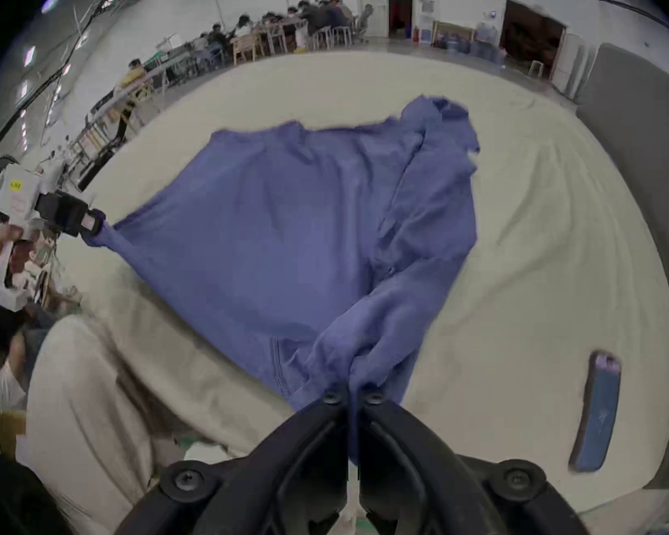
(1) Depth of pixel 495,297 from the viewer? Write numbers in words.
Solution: twenty-four centimetres
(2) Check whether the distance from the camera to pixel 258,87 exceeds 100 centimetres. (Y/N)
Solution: N
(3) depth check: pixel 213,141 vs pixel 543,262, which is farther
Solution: pixel 213,141
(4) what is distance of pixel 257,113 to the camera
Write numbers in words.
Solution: forty-nine centimetres
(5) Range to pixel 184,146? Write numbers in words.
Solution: forty-eight centimetres
